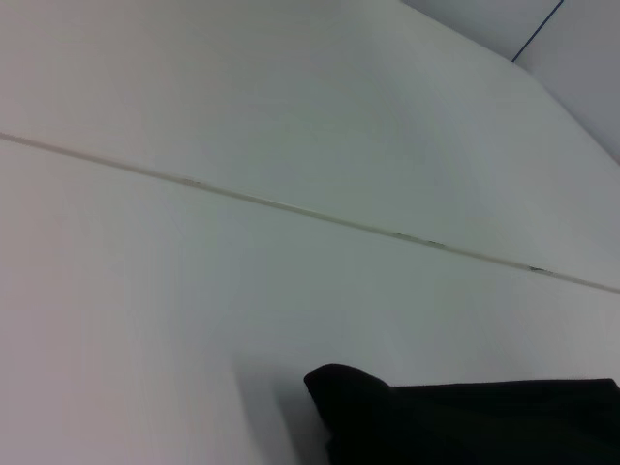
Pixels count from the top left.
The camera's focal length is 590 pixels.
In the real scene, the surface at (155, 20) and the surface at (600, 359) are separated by thirty-eight centimetres, point to point.
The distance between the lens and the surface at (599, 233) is fifty-nine centimetres.
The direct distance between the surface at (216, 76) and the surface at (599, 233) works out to forty-one centimetres.
